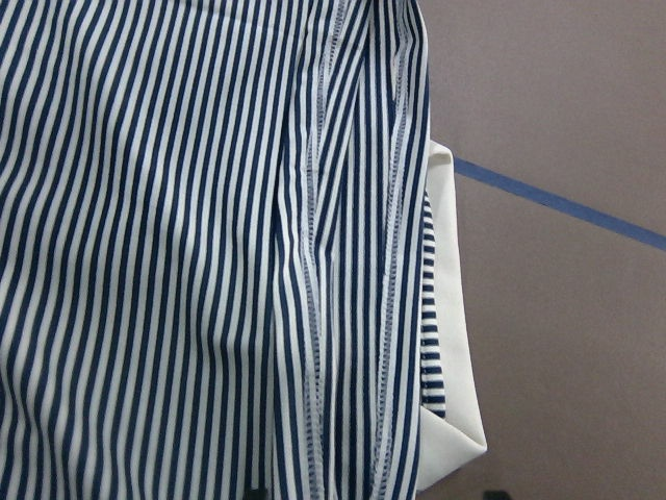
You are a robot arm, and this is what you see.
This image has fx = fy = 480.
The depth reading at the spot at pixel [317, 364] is 21 centimetres.
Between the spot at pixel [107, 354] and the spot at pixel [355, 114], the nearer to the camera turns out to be the spot at pixel [107, 354].
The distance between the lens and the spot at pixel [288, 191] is 23 centimetres.
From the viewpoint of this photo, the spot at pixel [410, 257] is 24 centimetres away.
